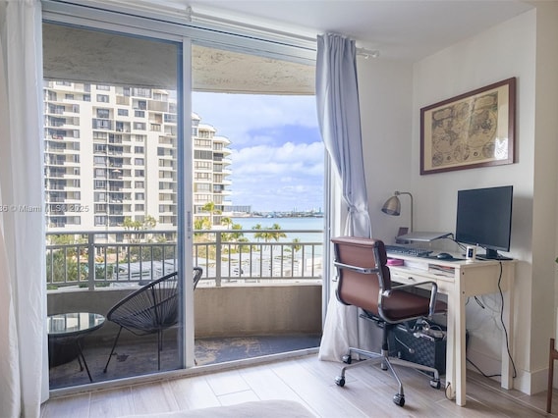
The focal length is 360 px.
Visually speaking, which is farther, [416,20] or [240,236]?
[240,236]

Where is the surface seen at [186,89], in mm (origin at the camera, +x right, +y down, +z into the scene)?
(-623, -800, 2403)

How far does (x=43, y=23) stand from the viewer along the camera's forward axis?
208cm

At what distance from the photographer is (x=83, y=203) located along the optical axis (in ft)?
7.31

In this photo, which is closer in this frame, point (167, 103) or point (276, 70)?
point (167, 103)

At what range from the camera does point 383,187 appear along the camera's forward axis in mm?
3015

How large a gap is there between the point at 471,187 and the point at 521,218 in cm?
42

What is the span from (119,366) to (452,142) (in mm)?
2871

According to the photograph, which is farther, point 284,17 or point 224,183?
point 224,183

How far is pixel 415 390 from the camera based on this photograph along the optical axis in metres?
2.27

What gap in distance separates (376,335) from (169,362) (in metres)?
1.57

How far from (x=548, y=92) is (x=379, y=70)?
1.18 metres

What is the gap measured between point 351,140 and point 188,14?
139 cm

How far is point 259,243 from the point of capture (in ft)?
12.5

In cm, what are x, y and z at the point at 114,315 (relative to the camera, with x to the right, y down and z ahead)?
(-108, 70, 234)

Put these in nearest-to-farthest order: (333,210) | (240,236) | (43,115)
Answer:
(43,115) → (333,210) → (240,236)

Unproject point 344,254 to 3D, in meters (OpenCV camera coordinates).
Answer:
(0.43, 0.30, 2.35)

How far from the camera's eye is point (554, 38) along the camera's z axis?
230 cm

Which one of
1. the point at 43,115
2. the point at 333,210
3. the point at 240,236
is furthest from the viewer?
the point at 240,236

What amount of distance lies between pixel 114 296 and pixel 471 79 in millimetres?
2938

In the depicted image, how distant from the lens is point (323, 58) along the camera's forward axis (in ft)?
8.57

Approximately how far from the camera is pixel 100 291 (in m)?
2.32

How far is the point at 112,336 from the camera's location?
233 cm
